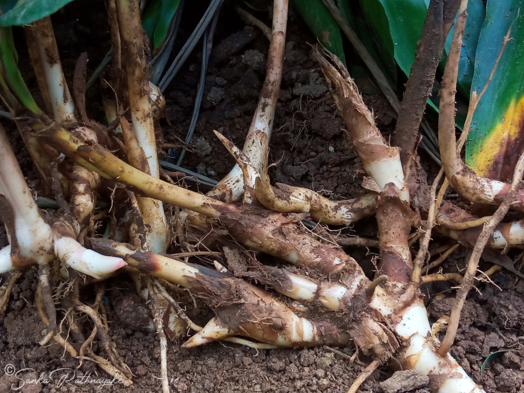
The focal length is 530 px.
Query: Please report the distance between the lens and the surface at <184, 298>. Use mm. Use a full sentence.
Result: The photo places the surface at <184, 298> at a depth of 358 mm.
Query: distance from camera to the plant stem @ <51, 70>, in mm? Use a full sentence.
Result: The range from the camera to the plant stem @ <51, 70> is 339 mm.
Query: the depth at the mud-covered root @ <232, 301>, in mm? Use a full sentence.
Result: Looking through the camera, the mud-covered root @ <232, 301> is about 331 mm away.
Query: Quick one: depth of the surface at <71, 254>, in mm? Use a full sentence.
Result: The camera is separated from the surface at <71, 254> by 301 mm.
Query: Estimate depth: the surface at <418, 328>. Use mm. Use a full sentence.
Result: Measured from the camera, the surface at <418, 328> is 330 mm away.
